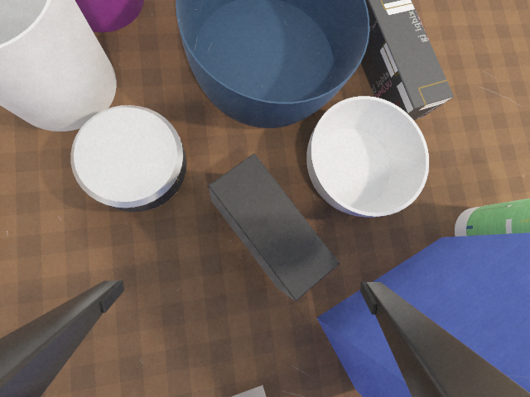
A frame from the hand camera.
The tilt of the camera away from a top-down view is 12 deg.
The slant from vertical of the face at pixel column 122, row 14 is 3 deg.
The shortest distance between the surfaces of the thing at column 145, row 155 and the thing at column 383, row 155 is 10.5 cm.
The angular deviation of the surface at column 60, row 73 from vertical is 1 deg.
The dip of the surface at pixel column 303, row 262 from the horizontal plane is 0 deg.
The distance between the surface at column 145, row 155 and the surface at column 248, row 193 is 9.4 cm.
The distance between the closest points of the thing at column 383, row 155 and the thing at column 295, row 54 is 0.6 cm.
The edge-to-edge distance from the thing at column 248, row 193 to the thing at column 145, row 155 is 3.0 cm.
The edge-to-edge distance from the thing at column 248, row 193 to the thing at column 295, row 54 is 4.2 cm.
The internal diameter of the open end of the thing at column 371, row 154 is 10.1 cm.
